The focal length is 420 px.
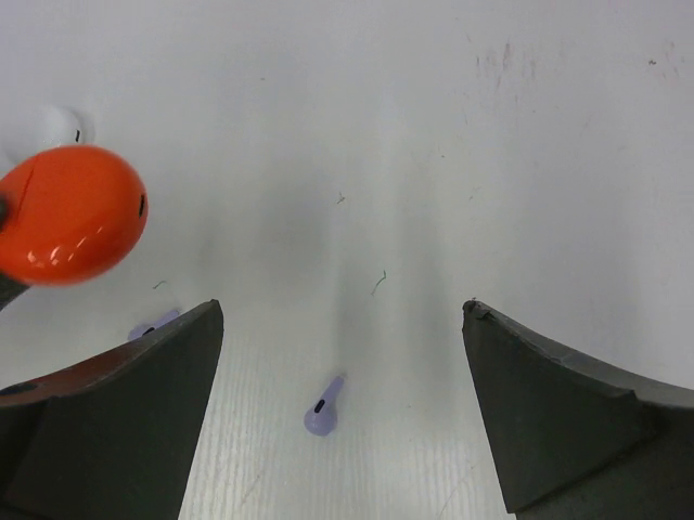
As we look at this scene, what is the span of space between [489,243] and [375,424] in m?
0.125

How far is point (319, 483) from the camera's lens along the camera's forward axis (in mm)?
227

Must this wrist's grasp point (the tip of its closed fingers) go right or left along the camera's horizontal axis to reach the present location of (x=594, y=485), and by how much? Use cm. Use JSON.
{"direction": "right", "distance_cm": 4.5}

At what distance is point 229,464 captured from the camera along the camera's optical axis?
0.232 metres

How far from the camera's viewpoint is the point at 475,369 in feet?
0.440

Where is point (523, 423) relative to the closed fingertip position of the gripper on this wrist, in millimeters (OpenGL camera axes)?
(44, -21, 50)

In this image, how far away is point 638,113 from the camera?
27.1cm

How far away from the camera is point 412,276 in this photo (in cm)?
25.2

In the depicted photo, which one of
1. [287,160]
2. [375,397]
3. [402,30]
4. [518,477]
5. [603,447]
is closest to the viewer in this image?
[603,447]

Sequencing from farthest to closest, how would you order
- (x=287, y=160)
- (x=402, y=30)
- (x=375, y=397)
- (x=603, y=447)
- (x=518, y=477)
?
1. (x=402, y=30)
2. (x=287, y=160)
3. (x=375, y=397)
4. (x=518, y=477)
5. (x=603, y=447)

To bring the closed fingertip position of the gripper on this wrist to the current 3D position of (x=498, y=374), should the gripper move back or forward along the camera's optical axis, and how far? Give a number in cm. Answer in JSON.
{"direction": "back", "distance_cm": 3.5}

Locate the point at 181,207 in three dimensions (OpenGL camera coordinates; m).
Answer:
(-0.107, 0.035, -0.273)

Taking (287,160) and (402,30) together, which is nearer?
(287,160)

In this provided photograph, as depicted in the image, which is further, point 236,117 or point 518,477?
point 236,117

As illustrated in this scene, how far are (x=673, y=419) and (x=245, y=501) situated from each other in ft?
0.742

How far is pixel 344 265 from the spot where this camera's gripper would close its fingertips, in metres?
0.108

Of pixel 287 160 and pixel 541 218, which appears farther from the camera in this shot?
pixel 287 160

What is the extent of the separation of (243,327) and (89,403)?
181mm

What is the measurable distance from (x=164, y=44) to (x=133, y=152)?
0.088m

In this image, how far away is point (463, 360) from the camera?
23.8 centimetres

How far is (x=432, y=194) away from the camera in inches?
10.43

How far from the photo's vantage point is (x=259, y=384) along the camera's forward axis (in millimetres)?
242

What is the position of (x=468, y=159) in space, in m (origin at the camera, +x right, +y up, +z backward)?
(0.078, 0.065, -0.269)

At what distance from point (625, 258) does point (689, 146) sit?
0.088 m

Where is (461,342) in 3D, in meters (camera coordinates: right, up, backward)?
(0.065, -0.046, -0.241)

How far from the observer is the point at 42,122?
0.900 ft

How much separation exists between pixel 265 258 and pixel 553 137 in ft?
0.654
